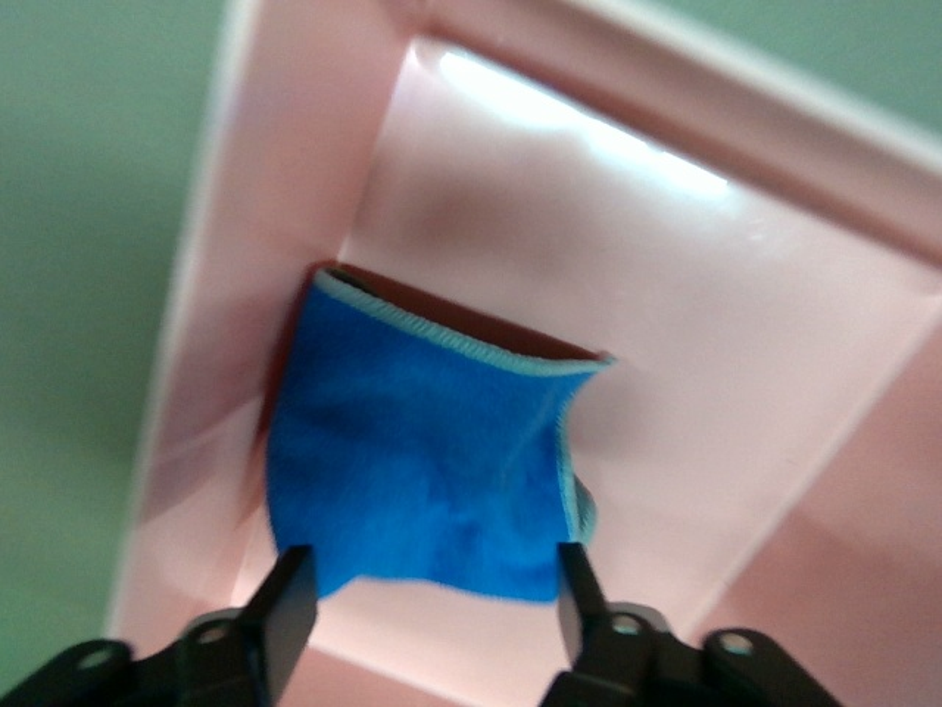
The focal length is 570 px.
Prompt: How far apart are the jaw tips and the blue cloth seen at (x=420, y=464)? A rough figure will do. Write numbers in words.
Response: six centimetres

